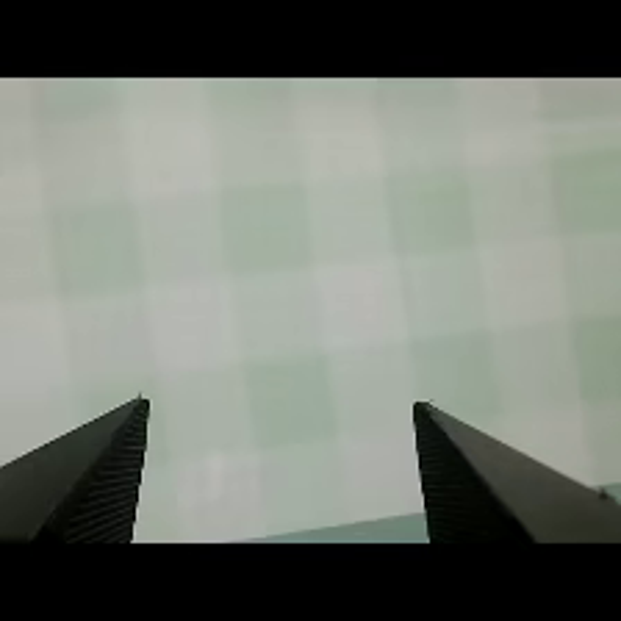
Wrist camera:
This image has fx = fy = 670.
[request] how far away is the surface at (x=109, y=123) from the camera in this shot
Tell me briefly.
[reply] Its depth is about 30.0 cm.
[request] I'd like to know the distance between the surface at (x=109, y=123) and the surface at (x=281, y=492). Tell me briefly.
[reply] That's roughly 18.6 cm.
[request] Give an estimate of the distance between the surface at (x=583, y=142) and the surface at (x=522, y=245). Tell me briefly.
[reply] The distance is about 5.8 cm.
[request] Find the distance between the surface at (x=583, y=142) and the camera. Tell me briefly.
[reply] Roughly 32.0 cm from the viewpoint.
